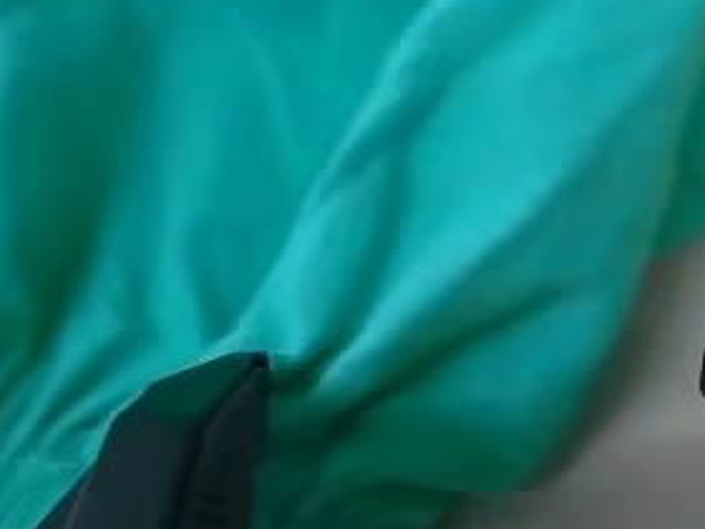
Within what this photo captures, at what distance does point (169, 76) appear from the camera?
0.11 m

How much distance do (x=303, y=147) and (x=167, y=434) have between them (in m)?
0.04

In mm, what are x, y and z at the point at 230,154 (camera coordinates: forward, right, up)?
(108, -13, 12)

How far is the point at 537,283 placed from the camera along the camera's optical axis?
0.09m

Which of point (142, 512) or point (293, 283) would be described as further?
point (293, 283)

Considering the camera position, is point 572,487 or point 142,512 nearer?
point 142,512

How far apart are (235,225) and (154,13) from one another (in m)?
0.03

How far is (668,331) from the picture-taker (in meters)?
0.10

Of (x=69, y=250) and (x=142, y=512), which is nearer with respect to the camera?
(x=142, y=512)

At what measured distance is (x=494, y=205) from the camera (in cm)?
8.7

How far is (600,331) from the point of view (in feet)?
0.29

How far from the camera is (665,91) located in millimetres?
83

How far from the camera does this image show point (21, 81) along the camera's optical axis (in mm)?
110

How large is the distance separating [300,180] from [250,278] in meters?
0.01

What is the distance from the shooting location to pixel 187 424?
7.7cm

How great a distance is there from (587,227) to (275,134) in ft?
0.12

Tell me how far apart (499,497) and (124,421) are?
0.04 m

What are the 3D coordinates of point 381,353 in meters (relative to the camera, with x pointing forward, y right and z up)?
(0.091, 0.003, -0.008)

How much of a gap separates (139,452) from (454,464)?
1.29 inches

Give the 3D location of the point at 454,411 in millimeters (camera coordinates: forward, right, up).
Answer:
(93, 10, -14)

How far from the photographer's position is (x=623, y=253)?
88 mm
